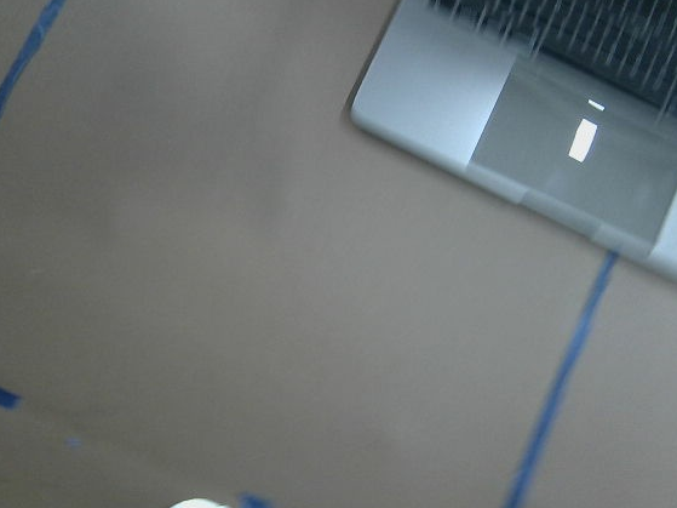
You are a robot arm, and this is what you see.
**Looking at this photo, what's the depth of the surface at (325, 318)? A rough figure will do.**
Approximately 36 cm

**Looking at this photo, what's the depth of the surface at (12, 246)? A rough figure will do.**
Approximately 34 cm

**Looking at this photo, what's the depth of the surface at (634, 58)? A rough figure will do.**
Approximately 39 cm

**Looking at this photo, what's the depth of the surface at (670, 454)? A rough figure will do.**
Approximately 38 cm

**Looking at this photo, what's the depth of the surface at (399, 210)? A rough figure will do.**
Approximately 37 cm

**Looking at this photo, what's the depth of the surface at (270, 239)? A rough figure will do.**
Approximately 36 cm

